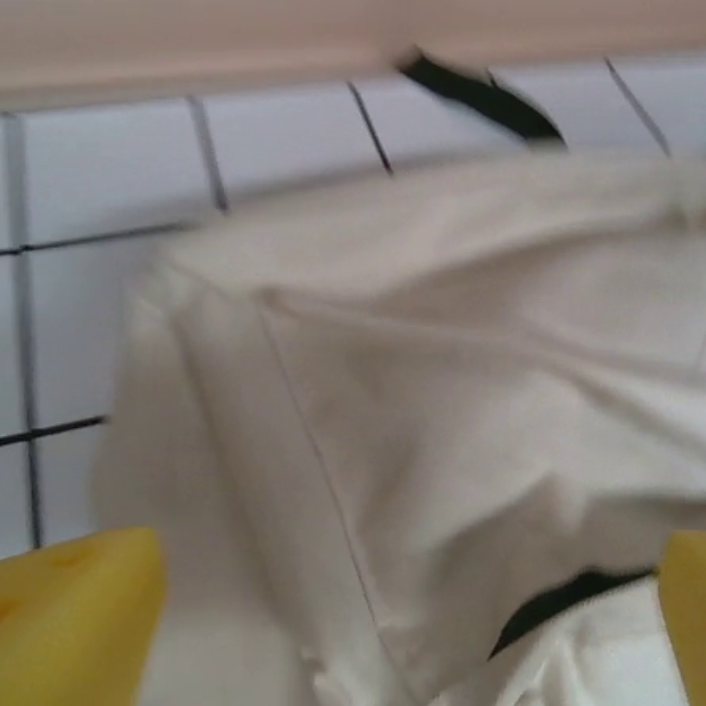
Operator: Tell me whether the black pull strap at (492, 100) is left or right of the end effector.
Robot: Right
